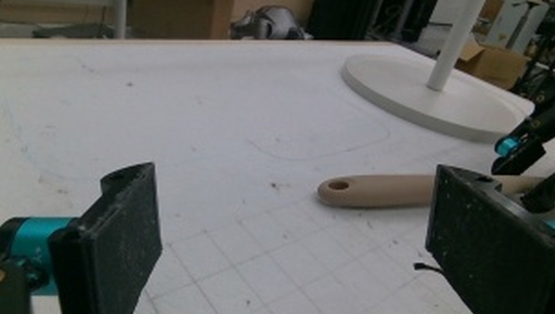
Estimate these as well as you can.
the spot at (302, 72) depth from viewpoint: 45 cm
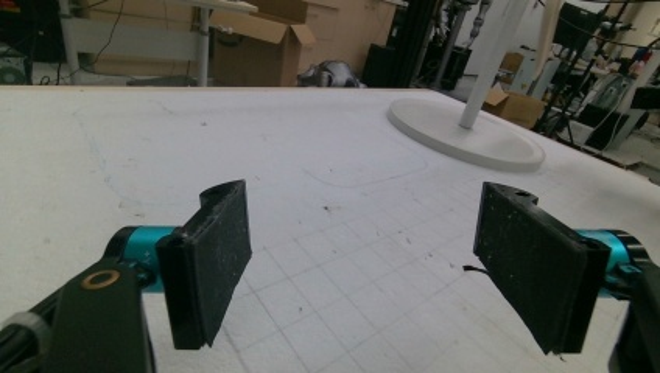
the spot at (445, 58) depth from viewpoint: 354 cm
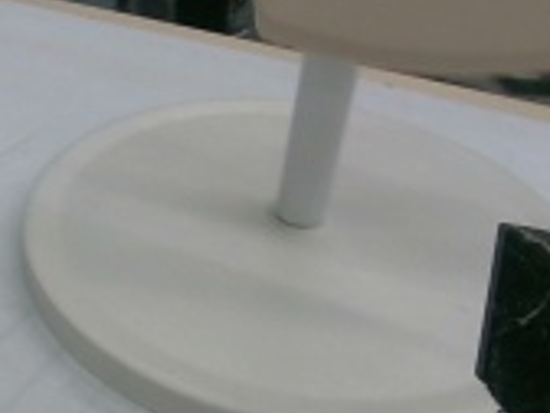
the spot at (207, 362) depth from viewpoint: 20 cm
